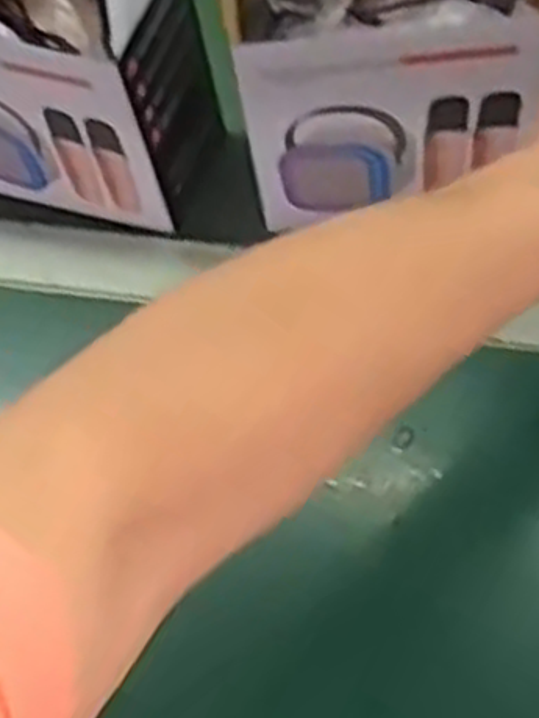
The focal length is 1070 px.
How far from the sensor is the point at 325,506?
0.491 metres

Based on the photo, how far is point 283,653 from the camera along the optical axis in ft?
1.528

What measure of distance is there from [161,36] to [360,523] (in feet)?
0.823

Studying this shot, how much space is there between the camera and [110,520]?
274 mm

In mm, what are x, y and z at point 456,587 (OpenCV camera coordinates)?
(85, 104, 488)

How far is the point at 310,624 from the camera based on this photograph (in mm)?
473

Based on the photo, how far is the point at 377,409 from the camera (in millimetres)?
342

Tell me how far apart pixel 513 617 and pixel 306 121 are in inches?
9.85

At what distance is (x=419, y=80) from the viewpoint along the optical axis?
0.497m

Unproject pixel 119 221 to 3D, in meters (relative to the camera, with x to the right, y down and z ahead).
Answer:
(-0.085, -0.078, 0.608)

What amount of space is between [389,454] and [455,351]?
0.528ft

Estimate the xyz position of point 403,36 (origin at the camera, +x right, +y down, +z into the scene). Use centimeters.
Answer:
(6.0, -14.3, 48.9)

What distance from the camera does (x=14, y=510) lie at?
26.7 centimetres

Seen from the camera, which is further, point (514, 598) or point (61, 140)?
point (61, 140)

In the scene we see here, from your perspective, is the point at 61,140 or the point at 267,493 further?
the point at 61,140

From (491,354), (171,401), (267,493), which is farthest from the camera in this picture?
(491,354)

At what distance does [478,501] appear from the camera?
503 millimetres

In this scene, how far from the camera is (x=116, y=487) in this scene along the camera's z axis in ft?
0.910

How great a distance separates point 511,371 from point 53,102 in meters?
0.263

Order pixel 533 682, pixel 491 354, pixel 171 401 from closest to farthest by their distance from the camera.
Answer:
pixel 171 401 < pixel 533 682 < pixel 491 354

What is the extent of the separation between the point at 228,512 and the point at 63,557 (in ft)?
0.193

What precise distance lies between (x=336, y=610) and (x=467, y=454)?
0.326 feet

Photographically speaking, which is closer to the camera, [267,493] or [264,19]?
[267,493]
